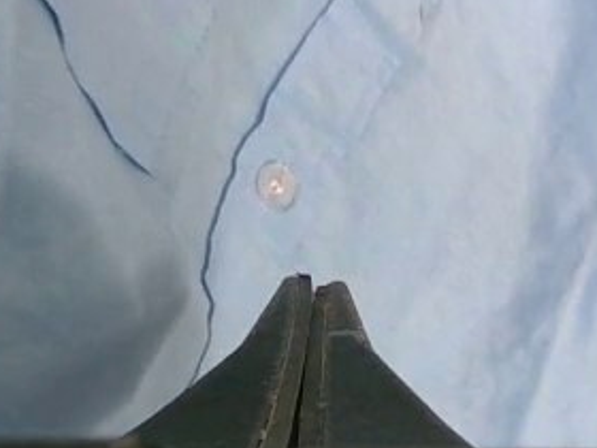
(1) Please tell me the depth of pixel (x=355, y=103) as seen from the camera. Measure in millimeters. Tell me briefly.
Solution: The distance between the lens and pixel (x=355, y=103) is 230 millimeters.
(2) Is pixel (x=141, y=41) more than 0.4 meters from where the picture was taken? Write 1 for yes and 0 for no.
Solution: 0
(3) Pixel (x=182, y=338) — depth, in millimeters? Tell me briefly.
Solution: Pixel (x=182, y=338) has a depth from the camera of 182 millimeters.
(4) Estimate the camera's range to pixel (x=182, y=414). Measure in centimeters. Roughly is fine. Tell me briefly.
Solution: The estimated depth of pixel (x=182, y=414) from the camera is 9 centimeters.
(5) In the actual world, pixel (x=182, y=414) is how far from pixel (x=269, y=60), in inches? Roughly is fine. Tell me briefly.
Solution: The Euclidean distance from pixel (x=182, y=414) to pixel (x=269, y=60) measures 5 inches.
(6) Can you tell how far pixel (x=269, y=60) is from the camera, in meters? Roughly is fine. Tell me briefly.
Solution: Pixel (x=269, y=60) lies at roughly 0.21 meters from the camera.
